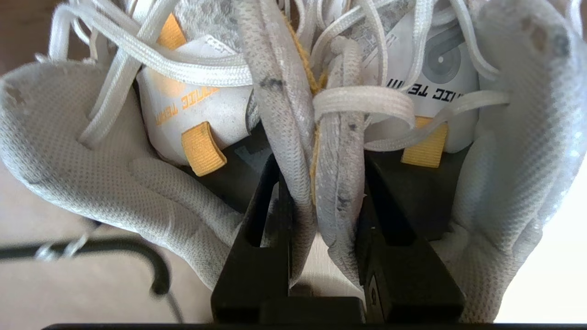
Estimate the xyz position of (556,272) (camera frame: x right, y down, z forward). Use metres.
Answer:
(0.382, 0.156, 0.427)

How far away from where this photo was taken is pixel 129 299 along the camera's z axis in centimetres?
60.2

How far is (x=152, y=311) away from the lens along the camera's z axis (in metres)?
0.625

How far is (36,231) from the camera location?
484 millimetres

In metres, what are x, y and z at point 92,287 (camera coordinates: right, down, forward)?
(-0.404, 0.243, 0.584)

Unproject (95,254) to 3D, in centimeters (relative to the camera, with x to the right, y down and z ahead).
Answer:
(-34.6, 15.5, 50.8)

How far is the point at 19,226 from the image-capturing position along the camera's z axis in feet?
1.570

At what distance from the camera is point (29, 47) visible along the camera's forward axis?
277 mm

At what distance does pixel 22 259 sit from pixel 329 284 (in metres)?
0.559

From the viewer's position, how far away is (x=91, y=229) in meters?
0.469

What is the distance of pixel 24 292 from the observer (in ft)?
2.040

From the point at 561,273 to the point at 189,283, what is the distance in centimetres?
60.0

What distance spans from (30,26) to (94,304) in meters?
0.592

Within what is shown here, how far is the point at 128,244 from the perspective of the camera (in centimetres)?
45.4

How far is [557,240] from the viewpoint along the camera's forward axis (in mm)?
384
